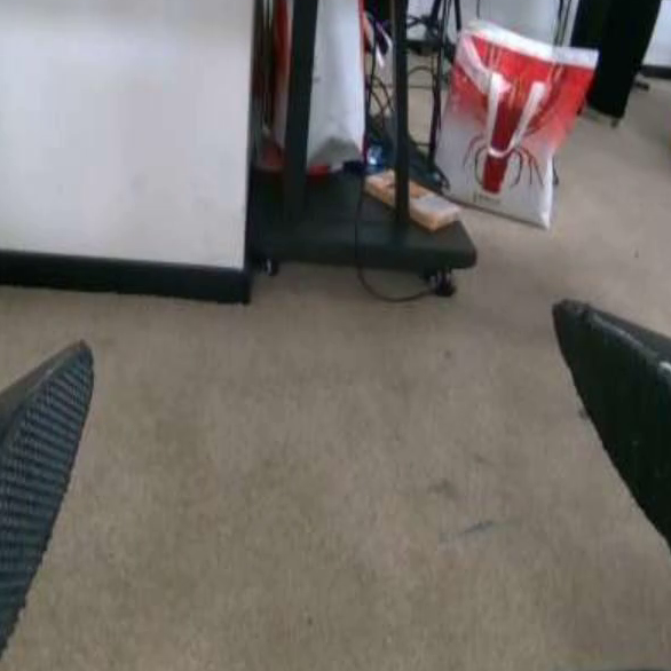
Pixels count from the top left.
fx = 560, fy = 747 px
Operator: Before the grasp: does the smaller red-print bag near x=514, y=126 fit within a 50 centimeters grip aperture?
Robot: Yes.
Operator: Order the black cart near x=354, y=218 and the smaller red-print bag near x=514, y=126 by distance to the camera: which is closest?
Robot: The black cart.
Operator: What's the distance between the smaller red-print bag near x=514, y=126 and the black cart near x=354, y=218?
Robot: ~456 millimeters.
